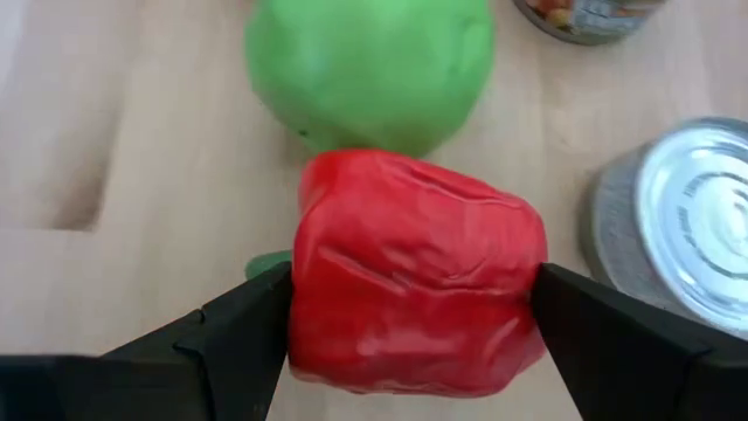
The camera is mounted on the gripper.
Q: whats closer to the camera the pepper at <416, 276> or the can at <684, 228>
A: pepper
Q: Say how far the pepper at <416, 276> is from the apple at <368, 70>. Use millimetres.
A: 60
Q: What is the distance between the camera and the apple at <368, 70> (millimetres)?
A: 108
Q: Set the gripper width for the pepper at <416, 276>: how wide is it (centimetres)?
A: 6.2
